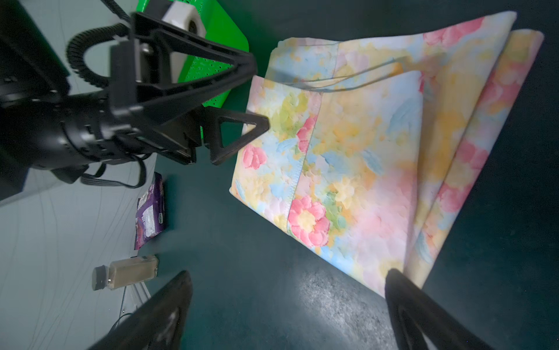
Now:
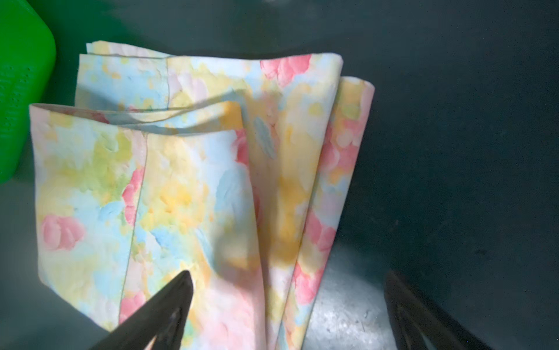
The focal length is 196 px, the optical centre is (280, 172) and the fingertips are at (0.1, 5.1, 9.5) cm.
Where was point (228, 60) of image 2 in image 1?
[393, 37]
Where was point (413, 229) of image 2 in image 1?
out of view
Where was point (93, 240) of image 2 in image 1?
[272, 164]
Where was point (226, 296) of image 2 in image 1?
[387, 194]
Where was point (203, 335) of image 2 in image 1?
[357, 226]
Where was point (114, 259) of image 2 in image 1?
[288, 175]
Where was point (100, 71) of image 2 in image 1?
[287, 56]
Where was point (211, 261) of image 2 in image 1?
[377, 168]
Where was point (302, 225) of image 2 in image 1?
[455, 149]
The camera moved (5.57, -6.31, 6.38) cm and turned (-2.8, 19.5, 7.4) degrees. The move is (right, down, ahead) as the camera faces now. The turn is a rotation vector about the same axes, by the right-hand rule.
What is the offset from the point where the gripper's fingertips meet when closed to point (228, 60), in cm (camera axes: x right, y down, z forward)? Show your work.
Same point in image 1: (393, 37)
Lens distortion: small
Corrected for the turn = (393, 37) rotated by (2.8, -19.5, -7.4) degrees = (302, 30)
Parallax in x = 302 - 228 = 74 px
Pixels from centre = 302 - 280 = 22 px
Depth = (focal length × move right - pixels from centre × move ahead) / parallax = (196 × 5.57 - 22 × 6.38) / 74 = (1091.72 - 140.36) / 74 = 951.36 / 74 = 12.9 cm
Right of the camera ≈ -3.4 cm
Down from the camera ≈ -6.9 cm
From the fingertips = (right, down, depth) - fingertips = (-3.4, -6.9, 12.9) - (0.1, 5.1, 9.5) = (-3.5, -12.0, 3.4) cm
Between the fingers? no
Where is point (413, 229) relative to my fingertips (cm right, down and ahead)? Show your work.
Same point in image 1: out of view, so can't triangulate
Depth by eye ≈ 10.5 cm
Right of the camera ≈ 7.1 cm
Down from the camera ≈ 2.8 cm
From the fingertips = (right, down, depth) - fingertips = (7.1, 2.8, 10.5) - (0.1, 5.1, 9.5) = (7.0, -2.3, 1.0) cm
Between the fingers? no
